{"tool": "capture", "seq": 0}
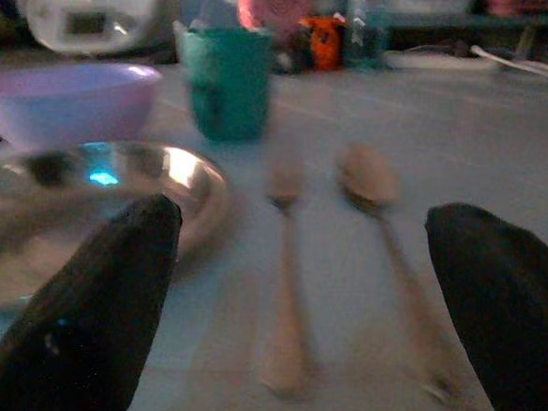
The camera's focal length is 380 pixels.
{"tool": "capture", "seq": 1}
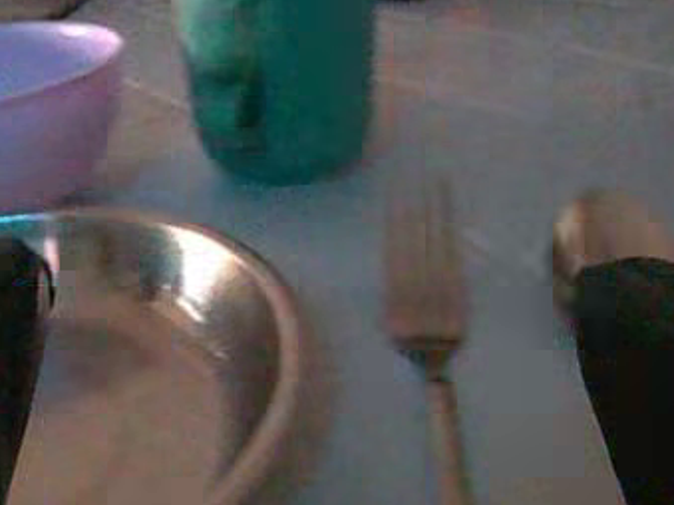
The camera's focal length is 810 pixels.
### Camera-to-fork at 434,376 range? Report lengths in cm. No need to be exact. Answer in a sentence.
From the viewpoint of this photo, the fork at 434,376 is 21 centimetres away.

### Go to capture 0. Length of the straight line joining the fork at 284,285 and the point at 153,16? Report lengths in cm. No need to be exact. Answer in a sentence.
The estimated distance from the point at 153,16 to the fork at 284,285 is 78 centimetres.

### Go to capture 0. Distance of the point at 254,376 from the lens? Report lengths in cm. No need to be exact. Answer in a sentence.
The photo places the point at 254,376 at a depth of 14 centimetres.

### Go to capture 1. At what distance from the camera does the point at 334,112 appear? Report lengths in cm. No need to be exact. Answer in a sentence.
The point at 334,112 appears at a camera distance of 31 centimetres.

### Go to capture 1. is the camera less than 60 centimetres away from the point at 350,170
yes

